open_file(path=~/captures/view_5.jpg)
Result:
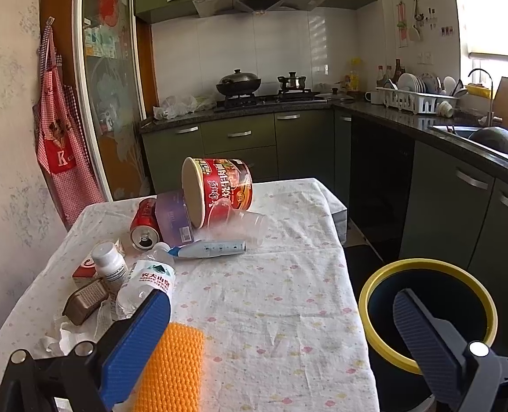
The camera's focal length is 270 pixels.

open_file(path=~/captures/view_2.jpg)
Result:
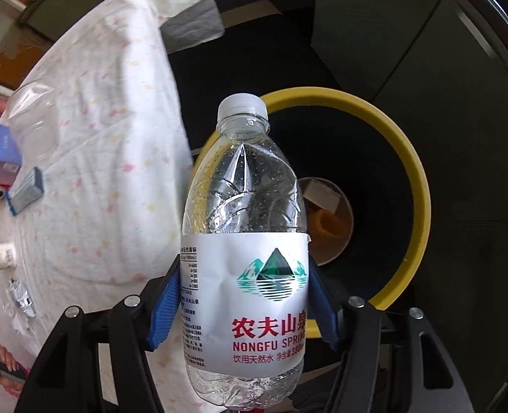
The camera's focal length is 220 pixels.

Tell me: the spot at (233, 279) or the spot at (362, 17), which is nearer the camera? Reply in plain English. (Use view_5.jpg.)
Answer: Closer: the spot at (233, 279)
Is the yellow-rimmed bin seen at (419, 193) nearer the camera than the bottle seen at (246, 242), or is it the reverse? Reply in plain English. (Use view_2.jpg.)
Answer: The bottle is closer.
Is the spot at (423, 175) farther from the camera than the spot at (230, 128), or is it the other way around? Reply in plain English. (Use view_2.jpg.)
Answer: That would be the spot at (423, 175).
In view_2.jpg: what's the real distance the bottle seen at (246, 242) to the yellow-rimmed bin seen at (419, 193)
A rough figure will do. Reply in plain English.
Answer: About 18 cm apart.
